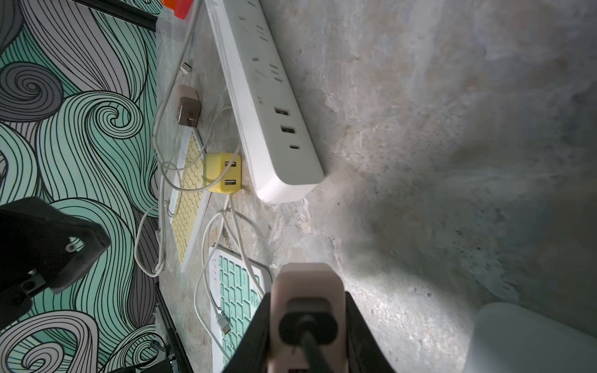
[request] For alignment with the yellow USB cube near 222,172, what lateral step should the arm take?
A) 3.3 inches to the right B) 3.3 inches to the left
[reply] B
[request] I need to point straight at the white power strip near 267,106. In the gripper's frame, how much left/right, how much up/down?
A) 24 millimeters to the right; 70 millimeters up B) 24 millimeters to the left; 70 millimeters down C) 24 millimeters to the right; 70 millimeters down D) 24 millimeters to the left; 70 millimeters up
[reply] D
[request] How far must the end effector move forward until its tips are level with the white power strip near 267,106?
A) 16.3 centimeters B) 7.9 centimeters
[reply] B
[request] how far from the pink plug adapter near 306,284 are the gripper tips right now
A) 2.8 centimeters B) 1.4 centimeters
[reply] A
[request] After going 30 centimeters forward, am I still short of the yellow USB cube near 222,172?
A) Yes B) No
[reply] B
